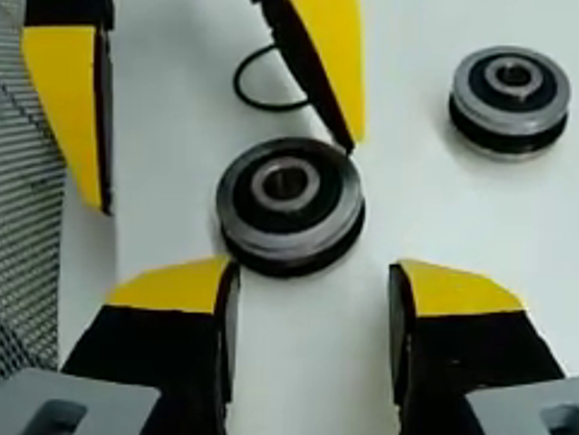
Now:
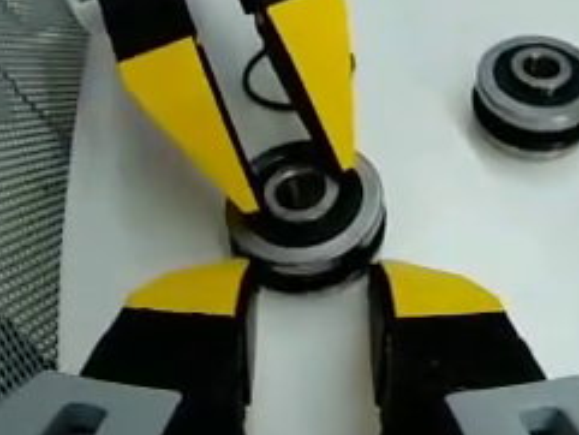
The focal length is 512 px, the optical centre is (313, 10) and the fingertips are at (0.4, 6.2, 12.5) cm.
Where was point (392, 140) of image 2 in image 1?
[379, 138]
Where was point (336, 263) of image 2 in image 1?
[318, 250]
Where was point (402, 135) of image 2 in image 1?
[384, 135]
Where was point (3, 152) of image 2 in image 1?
out of view
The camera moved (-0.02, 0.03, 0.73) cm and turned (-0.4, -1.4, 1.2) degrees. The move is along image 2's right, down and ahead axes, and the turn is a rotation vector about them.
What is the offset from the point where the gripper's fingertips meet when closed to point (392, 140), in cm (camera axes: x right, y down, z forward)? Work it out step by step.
Match in image 1: (379, 138)
Lens distortion: small
Without the rotation = (379, 138) rotated by (0.4, 1.4, -1.2) degrees = (394, 133)
Parallax in y = 133 − 140 = -7 px, too small to triangulate
Depth ≈ 16.0 cm
Right of the camera ≈ 2.6 cm
Down from the camera ≈ 4.2 cm
From the fingertips = (right, down, depth) − fingertips = (2.6, 4.2, 16.0) − (0.4, 6.2, 12.5) = (2.2, -2.0, 3.5) cm
Between the fingers? no
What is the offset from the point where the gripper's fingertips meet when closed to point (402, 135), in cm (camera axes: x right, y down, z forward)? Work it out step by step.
Match in image 1: (384, 135)
Lens distortion: small
Without the rotation = (384, 135) rotated by (0.4, 1.4, -1.2) degrees = (399, 130)
Parallax in y = 130 − 135 = -5 px, too small to triangulate
Depth ≈ 16.0 cm
Right of the camera ≈ 2.9 cm
Down from the camera ≈ 4.0 cm
From the fingertips = (right, down, depth) − fingertips = (2.9, 4.0, 16.0) − (0.4, 6.2, 12.5) = (2.5, -2.2, 3.5) cm
Between the fingers? no
